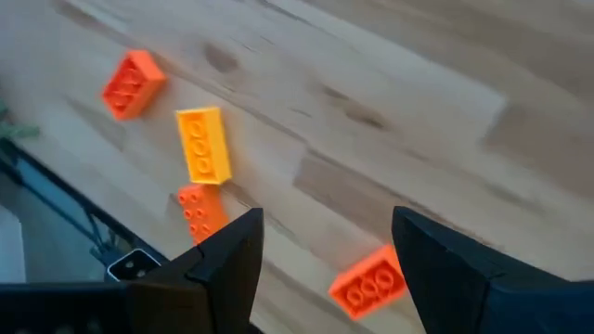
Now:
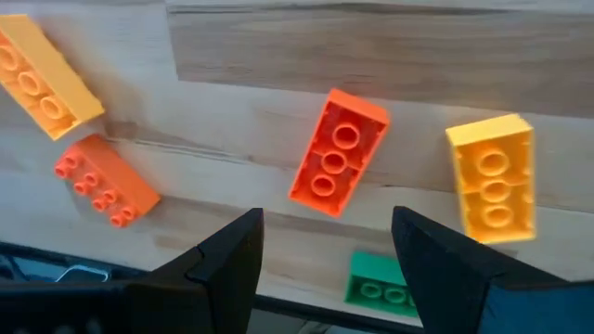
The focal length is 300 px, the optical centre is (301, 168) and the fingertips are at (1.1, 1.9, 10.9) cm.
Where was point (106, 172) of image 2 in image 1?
[210, 213]
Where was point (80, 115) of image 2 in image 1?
[219, 178]
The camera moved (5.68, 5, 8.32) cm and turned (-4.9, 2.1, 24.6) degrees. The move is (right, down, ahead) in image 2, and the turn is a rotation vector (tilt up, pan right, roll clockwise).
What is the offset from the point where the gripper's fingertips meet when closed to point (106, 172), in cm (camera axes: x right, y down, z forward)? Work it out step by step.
Match in image 1: (210, 213)
Lens distortion: small
Corrected for the turn = (210, 213) rotated by (4.9, -2.1, -24.6) degrees = (221, 224)
Disparity in x = 221 − 106 = 115 px
Pixels from centre = 221 − 301 = -80 px
Depth = (focal length × move right − pixels from centre × move ahead) ÷ disparity = (300 × 5.68 − (-80) × 8.32) ÷ 115 = (1704 − (-665.6)) ÷ 115 = 2369.6 ÷ 115 = 20.6 cm
Right of the camera ≈ -13.6 cm
Down from the camera ≈ 0.3 cm
Offset = (right, down, depth) − fingertips = (-13.6, 0.3, 20.6) − (1.1, 1.9, 10.9) = (-14.7, -1.6, 9.7) cm
Is that point where the fingertips would close? no
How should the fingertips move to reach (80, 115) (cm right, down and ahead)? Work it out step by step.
Match in image 1: (219, 178)
Lens distortion: small
Corrected for the turn = (219, 178) rotated by (4.9, -2.1, -24.6) degrees = (214, 189)
Disparity in x = 214 − 80 = 134 px
Pixels from centre = 214 − 301 = -87 px
Depth = (focal length × move right − pixels from centre × move ahead) ÷ disparity = (300 × 5.68 − (-87) × 8.32) ÷ 134 = (1704 − (-723.84)) ÷ 134 = 2427.84 ÷ 134 = 18.1 cm
Right of the camera ≈ -13.5 cm
Down from the camera ≈ -3.2 cm
Offset = (right, down, depth) − fingertips = (-13.5, -3.2, 18.1) − (1.1, 1.9, 10.9) = (-14.6, -5.1, 7.2) cm
Is that point where the fingertips would close? no
